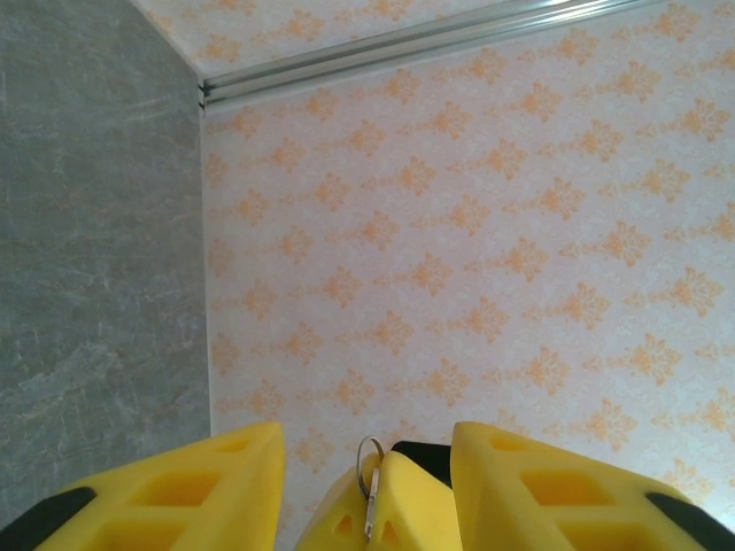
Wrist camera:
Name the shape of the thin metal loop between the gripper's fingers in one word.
Ring
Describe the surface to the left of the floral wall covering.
It is a flat, dark grey surface with a mottled, stone-like look.
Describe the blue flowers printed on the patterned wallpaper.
The flowers on the wallpaper are orange, not blue.
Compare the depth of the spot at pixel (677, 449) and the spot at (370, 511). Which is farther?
spot at pixel (677, 449)
